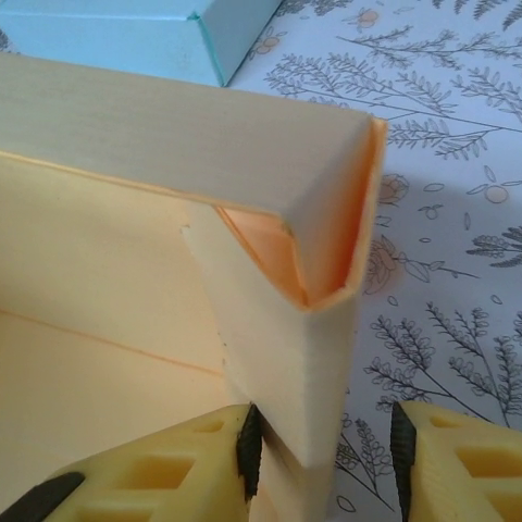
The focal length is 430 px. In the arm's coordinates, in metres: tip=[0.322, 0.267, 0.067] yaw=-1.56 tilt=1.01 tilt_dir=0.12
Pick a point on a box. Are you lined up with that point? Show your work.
Box: pixel (189, 40)
Going straight down, the gripper lands at: (353, 455)
Offset right in the image: about -0.070 m
Offset up in the image: about 0.194 m
Image right, in the arm's axes = (cos(yaw), sin(yaw)) = (cos(-1.56), sin(-1.56)) = (0.011, -1.000)
Image up, in the arm's axes = (-sin(yaw), cos(yaw)) = (1.000, 0.011)
Move = offset right * image right + offset up * image up = -0.070 * (0.011, -1.000) + 0.194 * (1.000, 0.011) = (0.193, 0.072) m
Target = tip + move = (0.322, 0.267) + (0.193, 0.072) = (0.515, 0.339) m
Distance to move = sqrt(0.193^2 + 0.072^2) = 0.206 m
Lined up (within 0.02 m)? 0.206 >= 0.02, so no
